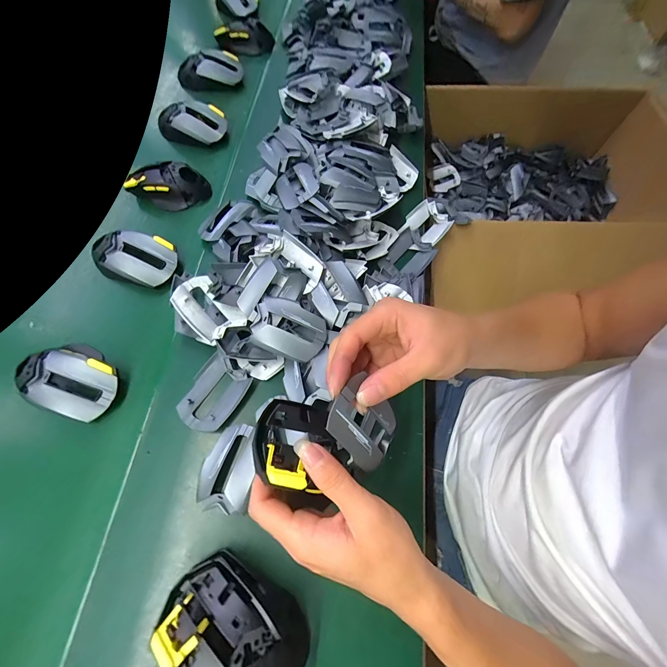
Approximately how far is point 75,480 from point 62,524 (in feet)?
0.343

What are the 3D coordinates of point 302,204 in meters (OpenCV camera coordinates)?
(-0.040, -0.165, 0.397)

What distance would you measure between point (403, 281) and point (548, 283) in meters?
0.376

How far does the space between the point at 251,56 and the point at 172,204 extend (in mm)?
395

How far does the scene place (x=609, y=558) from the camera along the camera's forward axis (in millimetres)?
236

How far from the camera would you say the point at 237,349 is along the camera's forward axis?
12.94 inches

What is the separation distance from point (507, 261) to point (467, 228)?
0.421 feet

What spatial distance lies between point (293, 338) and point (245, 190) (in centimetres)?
25.6

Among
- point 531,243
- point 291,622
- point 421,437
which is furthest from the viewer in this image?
point 531,243

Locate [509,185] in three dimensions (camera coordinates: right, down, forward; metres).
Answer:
(0.402, -0.338, 0.709)

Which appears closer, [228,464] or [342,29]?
[228,464]

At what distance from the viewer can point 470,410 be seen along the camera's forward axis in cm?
43.8

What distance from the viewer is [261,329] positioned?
1.075ft

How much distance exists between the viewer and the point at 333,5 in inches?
21.37

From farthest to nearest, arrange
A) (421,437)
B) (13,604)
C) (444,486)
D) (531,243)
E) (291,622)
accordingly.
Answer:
(13,604) > (531,243) > (444,486) > (421,437) > (291,622)

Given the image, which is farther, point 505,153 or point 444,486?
point 505,153

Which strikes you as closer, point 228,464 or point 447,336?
point 447,336

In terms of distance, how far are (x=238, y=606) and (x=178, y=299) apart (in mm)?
277

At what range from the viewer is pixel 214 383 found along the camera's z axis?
0.344m

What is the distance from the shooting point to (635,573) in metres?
0.213

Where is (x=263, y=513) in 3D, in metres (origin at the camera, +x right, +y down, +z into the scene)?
(-0.047, 0.121, 0.208)

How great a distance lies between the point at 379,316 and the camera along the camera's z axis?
23.5cm

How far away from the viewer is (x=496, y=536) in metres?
0.343
